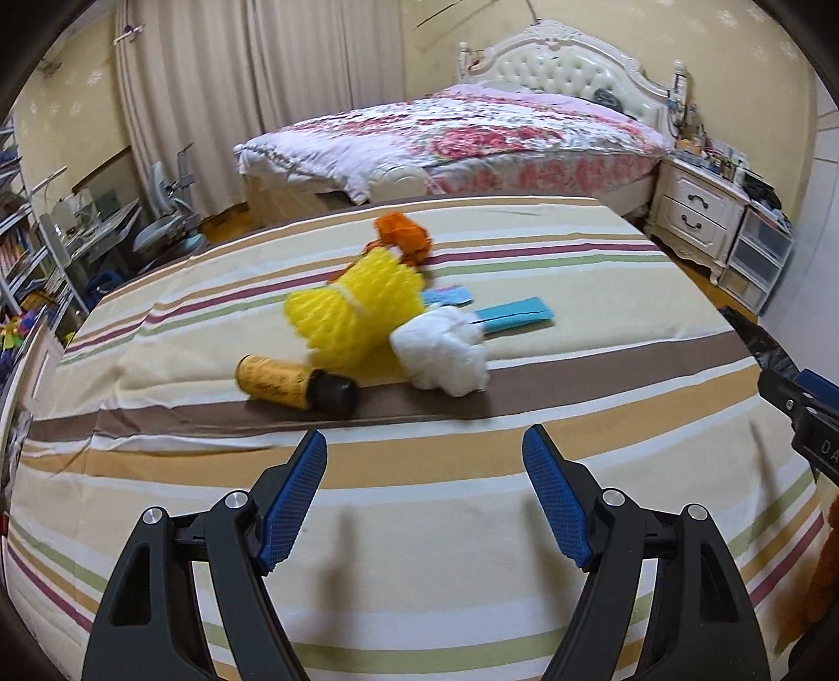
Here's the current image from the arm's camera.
<question>How wide do my fingers need to spread to hold the white crumpled wad (centimetres)? A rough figure will do.</question>
<answer>4 centimetres</answer>
<question>Given the white crumpled wad and the orange bag, return the one closer to the camera.</question>
<answer>the white crumpled wad</answer>
<question>Camera-wise, the black cap or the striped tablecloth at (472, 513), which is closer?</question>
<answer>the striped tablecloth</answer>
